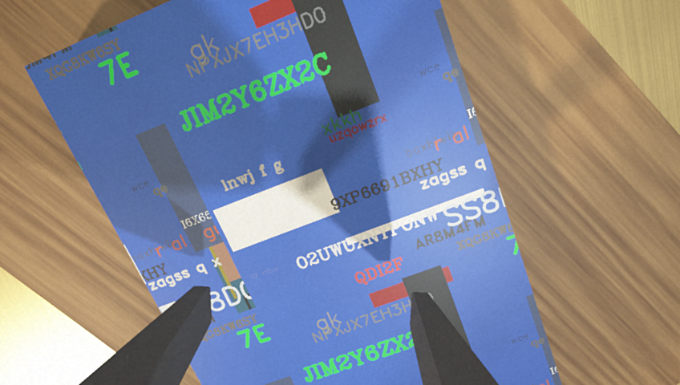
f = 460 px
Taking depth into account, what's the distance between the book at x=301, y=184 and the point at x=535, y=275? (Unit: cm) 11.7 cm
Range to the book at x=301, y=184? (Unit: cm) 17.6 cm
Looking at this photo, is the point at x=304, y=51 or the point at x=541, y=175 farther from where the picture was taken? the point at x=541, y=175
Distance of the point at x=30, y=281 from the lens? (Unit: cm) 21.5 cm
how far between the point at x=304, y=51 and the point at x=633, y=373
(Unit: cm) 21.5 cm
